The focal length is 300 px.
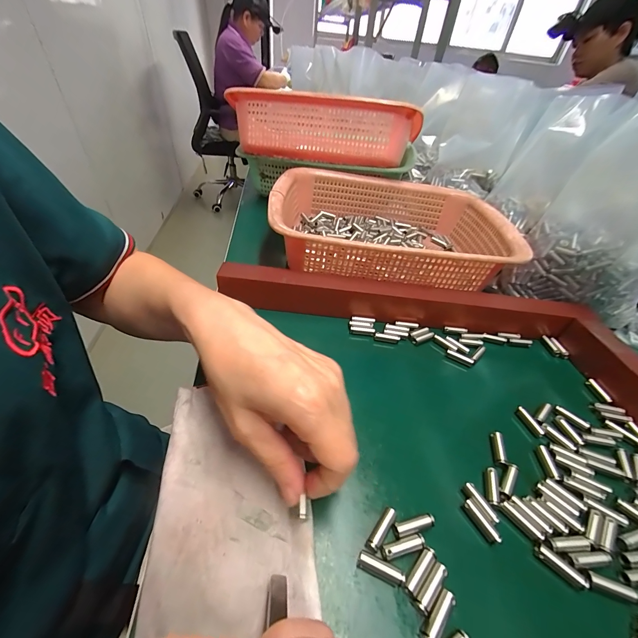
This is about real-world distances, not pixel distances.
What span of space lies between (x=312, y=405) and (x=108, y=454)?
0.22m

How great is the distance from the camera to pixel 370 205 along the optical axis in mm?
477

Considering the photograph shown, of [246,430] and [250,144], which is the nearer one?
[246,430]

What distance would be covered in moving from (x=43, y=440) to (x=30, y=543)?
59mm

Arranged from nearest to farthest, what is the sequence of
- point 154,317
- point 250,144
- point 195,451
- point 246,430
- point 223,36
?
1. point 246,430
2. point 195,451
3. point 154,317
4. point 250,144
5. point 223,36

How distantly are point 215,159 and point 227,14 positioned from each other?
91.3 cm

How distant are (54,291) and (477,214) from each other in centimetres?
48.2

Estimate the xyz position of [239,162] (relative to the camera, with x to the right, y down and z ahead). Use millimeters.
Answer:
(-630, -1235, 2349)

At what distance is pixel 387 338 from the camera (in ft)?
0.99

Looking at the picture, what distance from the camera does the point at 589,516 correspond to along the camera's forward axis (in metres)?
0.19

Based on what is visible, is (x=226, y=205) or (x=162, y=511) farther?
(x=226, y=205)

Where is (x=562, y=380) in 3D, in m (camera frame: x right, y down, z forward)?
(0.303, 0.077, 0.370)

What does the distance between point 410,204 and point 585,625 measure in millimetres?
853

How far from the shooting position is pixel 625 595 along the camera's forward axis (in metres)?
0.16

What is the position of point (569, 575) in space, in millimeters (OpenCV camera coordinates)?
(142, 145, 168)

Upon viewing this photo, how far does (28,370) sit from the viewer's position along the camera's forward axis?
162 millimetres

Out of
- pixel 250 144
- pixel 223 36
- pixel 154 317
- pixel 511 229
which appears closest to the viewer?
pixel 154 317

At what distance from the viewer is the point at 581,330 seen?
0.30m

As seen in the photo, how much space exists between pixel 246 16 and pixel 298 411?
231.1 centimetres

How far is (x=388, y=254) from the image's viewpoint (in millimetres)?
312

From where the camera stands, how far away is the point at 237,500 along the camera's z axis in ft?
0.59

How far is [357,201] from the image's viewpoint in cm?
47.3

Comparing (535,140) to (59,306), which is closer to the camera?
(59,306)
